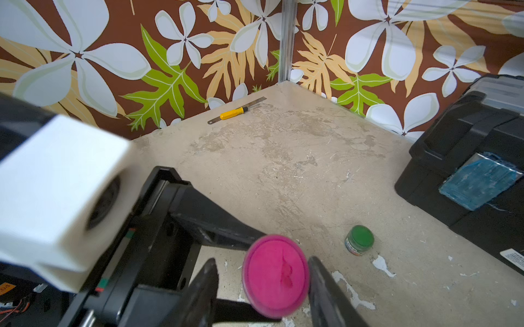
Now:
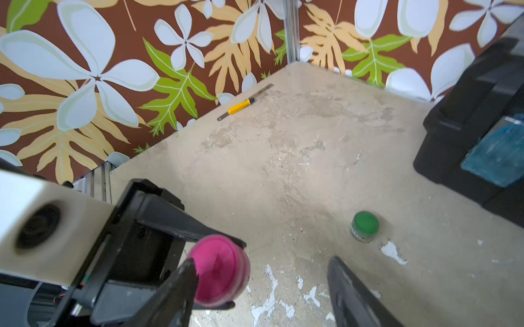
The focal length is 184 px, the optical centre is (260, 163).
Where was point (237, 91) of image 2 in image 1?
[227, 99]
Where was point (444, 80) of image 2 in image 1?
[414, 119]
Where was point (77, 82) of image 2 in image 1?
[51, 53]
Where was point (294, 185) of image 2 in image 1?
[289, 196]
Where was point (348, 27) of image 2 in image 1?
[339, 60]
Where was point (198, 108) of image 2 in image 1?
[186, 108]
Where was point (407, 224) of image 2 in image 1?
[393, 240]
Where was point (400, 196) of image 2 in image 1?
[385, 214]
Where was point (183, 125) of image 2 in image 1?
[167, 123]
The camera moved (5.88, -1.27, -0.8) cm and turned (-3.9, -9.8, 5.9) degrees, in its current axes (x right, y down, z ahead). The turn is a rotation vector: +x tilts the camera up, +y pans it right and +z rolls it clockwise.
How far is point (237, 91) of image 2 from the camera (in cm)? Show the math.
In image 1: (227, 99)
Lens distortion: small, but non-square pixels can throw off triangulation
Estimated depth ≈ 68.4 cm
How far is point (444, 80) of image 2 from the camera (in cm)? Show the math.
In image 1: (414, 119)
Lens distortion: small
Without the rotation = (414, 119) rotated by (3.9, 9.8, -5.9) degrees = (475, 75)
Parallax in x = 475 - 444 = 31 px
Pixels from centre = 475 - 260 = 215 px
Depth = (focal length × move right - pixels from centre × move ahead) / parallax = (184 × 5.88 - 215 × (-0.8)) / 31 = (1081.92 - (-172)) / 31 = 1253.92 / 31 = 40.4 cm
